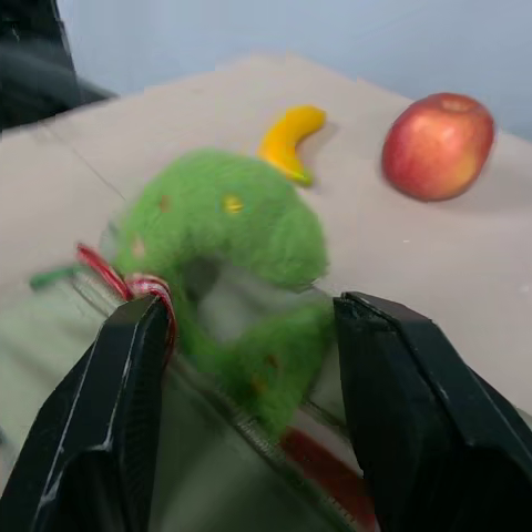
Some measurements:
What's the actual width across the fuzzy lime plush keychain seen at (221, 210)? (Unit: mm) 63mm
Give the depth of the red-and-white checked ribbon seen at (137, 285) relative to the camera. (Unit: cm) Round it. 11cm
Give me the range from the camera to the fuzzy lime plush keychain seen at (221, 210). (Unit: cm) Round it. 11cm
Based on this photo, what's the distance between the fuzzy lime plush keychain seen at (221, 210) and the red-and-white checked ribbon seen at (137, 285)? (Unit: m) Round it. 0.03m
